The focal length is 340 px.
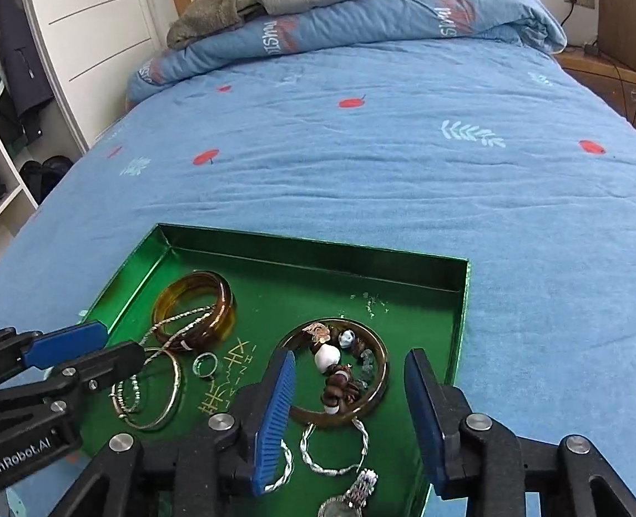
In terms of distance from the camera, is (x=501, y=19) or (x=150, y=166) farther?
(x=501, y=19)

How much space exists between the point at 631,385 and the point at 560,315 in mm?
79

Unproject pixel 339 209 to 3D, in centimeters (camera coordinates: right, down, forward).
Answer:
(2.1, -4.8, 33.7)

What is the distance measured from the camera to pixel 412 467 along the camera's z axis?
0.522ft

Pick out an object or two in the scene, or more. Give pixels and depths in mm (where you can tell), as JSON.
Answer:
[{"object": "green tray", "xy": [455, 333]}, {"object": "amber bangle", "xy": [222, 297]}, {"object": "wristwatch", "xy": [342, 513], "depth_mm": 140}, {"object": "twisted silver ring", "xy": [333, 447]}, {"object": "dark bangle", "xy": [375, 388]}]

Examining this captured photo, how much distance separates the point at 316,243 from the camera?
0.847ft

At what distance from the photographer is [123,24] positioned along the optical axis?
3.940 ft

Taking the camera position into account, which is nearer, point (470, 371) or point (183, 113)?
point (470, 371)

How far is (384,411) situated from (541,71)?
84.0 centimetres

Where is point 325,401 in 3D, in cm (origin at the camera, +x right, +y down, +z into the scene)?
(0.3, 8.5, 19.1)

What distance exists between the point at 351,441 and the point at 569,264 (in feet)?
0.724

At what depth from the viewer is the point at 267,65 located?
88.3 centimetres

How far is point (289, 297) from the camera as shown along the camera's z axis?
26.5 centimetres

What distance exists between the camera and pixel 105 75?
3.897ft

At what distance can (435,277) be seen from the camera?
0.761ft

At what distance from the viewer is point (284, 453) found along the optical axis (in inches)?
7.06

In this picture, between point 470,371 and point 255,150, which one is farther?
point 255,150

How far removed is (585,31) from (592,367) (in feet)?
5.754
